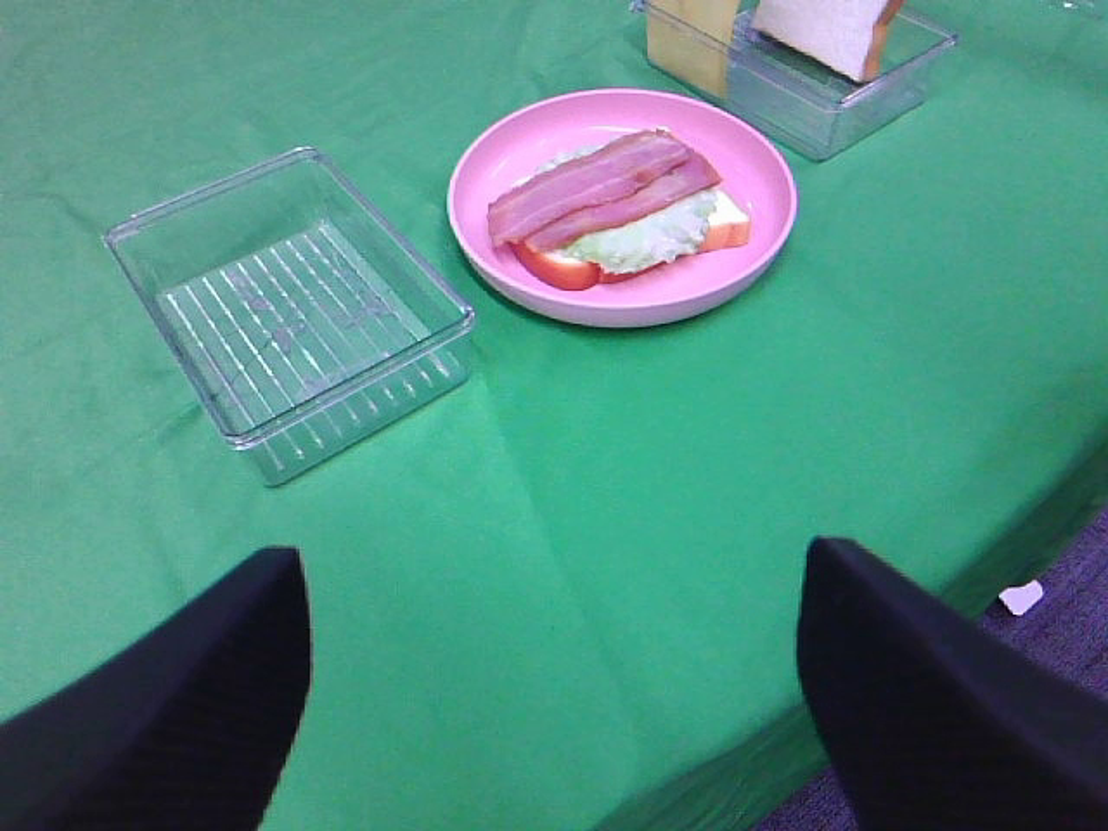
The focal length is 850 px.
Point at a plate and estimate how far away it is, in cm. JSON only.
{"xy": [679, 289], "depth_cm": 50.0}
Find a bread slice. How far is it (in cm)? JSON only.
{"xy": [729, 224], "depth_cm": 51.1}
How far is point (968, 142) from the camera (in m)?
0.59
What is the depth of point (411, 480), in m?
0.43
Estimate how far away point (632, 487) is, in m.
0.42
